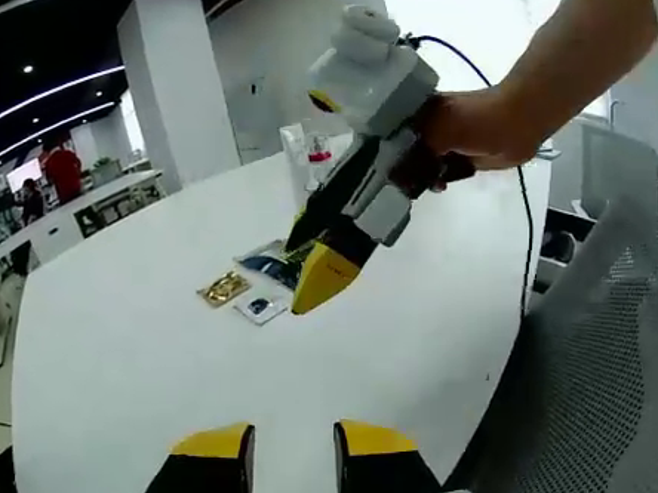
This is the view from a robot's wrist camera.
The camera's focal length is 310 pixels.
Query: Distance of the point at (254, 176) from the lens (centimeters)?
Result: 102.8 cm
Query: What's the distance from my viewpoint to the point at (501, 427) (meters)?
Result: 0.180 m
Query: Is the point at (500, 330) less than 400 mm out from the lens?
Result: yep
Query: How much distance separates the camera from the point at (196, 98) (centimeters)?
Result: 250.7 cm
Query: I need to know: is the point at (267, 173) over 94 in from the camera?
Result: nope
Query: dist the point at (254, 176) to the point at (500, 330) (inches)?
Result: 36.4 in
